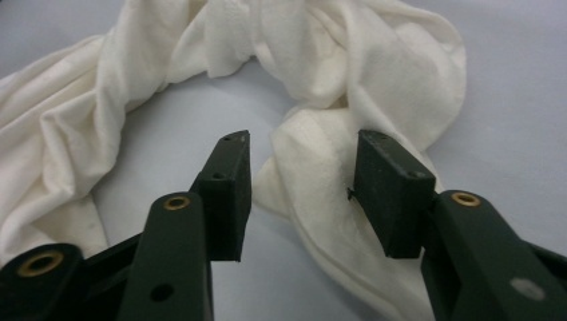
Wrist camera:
depth at the surface at (474, 155) ... 4 inches.
direct distance the surface at (474, 155)–the surface at (367, 64) ... 2 inches.
farther item, the surface at (467, 201) vs the surface at (367, 64) ... The surface at (367, 64).
the surface at (246, 254) depth from viewpoint ... 5 inches.
straight-line distance the surface at (270, 59) to the surface at (108, 157) ... 4 inches.
the surface at (270, 59) vs the surface at (108, 157) nearer ... The surface at (270, 59).
